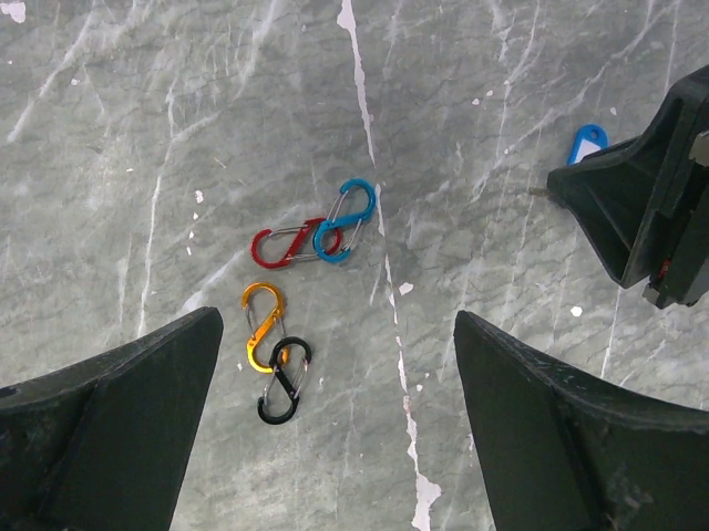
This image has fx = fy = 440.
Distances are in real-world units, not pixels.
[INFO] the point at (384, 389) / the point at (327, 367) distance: 4 cm
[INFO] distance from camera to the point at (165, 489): 11 cm
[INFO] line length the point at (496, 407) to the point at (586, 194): 15 cm
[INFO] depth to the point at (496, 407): 11 cm
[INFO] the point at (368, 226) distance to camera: 25 cm
